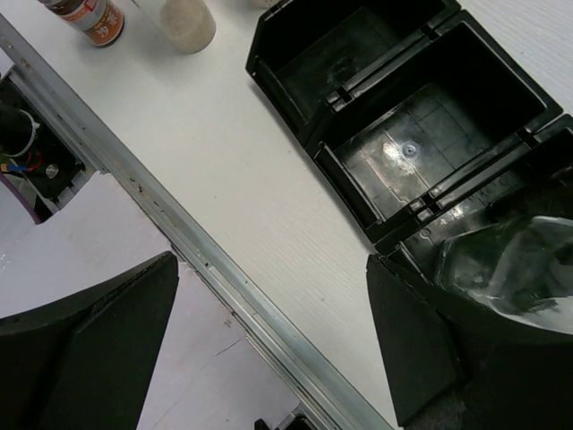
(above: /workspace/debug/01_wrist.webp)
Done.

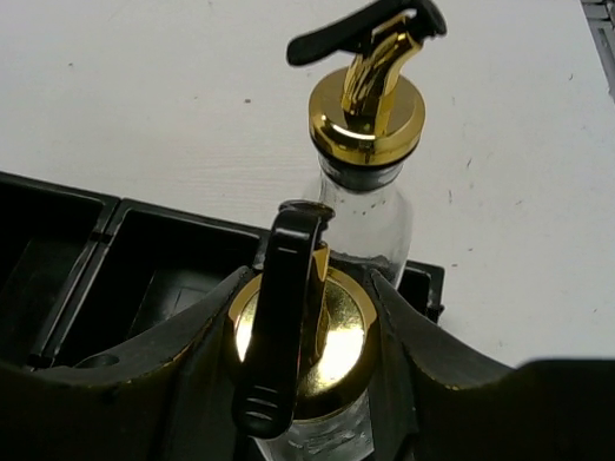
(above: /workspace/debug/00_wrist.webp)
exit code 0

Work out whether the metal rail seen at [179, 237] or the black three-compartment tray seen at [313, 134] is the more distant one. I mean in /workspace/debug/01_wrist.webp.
The metal rail.
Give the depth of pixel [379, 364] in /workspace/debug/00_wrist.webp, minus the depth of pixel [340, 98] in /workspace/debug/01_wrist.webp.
-20.8 centimeters.
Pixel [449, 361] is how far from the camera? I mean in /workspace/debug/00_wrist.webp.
About 7.6 centimeters.
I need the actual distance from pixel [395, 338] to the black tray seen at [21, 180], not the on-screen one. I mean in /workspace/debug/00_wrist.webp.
About 36.1 centimeters.
